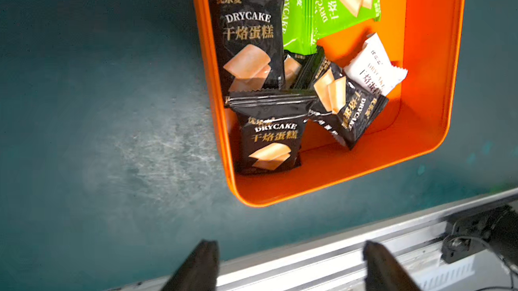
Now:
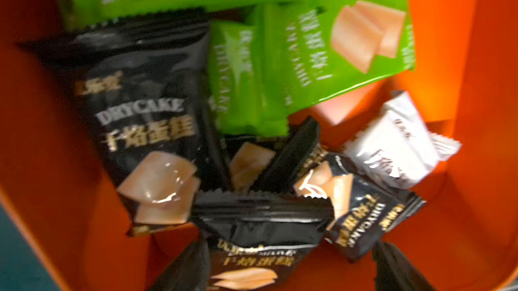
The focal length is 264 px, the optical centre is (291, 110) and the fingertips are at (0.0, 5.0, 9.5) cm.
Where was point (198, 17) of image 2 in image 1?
out of view
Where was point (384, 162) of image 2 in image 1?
[367, 79]
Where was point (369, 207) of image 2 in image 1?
[357, 101]
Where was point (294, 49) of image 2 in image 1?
out of view
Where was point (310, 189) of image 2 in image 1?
[322, 87]
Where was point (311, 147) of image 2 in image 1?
[321, 60]
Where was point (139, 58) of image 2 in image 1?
out of view
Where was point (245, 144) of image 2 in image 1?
[288, 57]
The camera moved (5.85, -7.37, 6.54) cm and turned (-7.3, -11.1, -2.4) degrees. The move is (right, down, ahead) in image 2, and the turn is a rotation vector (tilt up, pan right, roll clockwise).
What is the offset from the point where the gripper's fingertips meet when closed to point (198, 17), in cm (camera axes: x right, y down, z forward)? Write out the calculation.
Match in image 1: out of view, so can't triangulate
Estimated depth ~ 8.4 cm
Right of the camera ~ -3.0 cm
Down from the camera ~ -2.8 cm
Offset = (right, down, depth) - fingertips = (-3.0, -2.8, 8.4) - (0.0, 5.0, 9.5) = (-3.0, -7.8, -1.1) cm
Between the fingers? no
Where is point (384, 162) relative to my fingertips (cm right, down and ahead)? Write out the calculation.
Match in image 1: (367, 79)
Lens distortion: small
Corrected for the turn = (367, 79) rotated by (7.3, 11.1, 2.4) degrees = (431, 45)
Disparity in y = 45 - 162 = -117 px
Pixels from centre = 45 - 110 = -65 px
Depth = (focal length * move down - pixels from centre * move ahead) / disparity = (264 * (-7.37) - (-65) * 6.54) / (-117) = (-1945.68 - (-425.1)) / (-117) = -1520.58 / (-117) = 13.0 cm
Right of the camera ~ 4.6 cm
Down from the camera ~ 2.4 cm
Offset = (right, down, depth) - fingertips = (4.6, 2.4, 13.0) - (0.0, 5.0, 9.5) = (4.6, -2.6, 3.5) cm
Between the fingers? no
